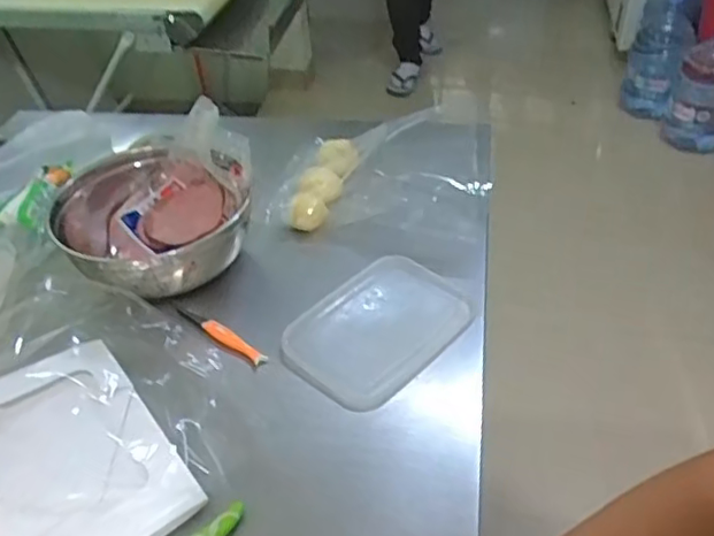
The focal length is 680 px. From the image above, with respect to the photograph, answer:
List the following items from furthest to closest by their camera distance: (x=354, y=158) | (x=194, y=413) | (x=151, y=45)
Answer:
1. (x=151, y=45)
2. (x=354, y=158)
3. (x=194, y=413)

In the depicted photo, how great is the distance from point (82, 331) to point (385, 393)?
32.7 centimetres

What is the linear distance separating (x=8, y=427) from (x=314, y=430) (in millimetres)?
279

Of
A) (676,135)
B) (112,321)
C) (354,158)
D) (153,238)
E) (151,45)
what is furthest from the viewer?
(676,135)

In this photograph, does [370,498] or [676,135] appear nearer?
[370,498]

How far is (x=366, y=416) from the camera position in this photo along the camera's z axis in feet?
2.16

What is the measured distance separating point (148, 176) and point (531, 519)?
1.17 metres

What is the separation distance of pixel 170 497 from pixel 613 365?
169.2 cm

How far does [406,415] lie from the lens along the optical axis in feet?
2.15

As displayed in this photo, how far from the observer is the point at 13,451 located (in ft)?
2.00

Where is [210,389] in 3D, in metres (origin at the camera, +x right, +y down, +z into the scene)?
(-0.142, 0.118, 0.657)

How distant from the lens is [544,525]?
1532 mm

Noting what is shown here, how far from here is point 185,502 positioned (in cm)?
57.5

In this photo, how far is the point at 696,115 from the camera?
2608mm

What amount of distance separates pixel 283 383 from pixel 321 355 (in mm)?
52

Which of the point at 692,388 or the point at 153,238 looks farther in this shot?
the point at 692,388

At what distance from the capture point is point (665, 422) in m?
2.01

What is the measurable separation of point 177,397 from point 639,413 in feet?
5.63

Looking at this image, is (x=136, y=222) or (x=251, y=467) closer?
(x=251, y=467)

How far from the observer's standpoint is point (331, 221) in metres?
0.91

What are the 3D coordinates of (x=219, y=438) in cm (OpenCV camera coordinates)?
(-12.5, 15.4, 60.9)

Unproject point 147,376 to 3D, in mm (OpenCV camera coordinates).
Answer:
(-211, 109, 681)

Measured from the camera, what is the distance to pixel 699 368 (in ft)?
6.47
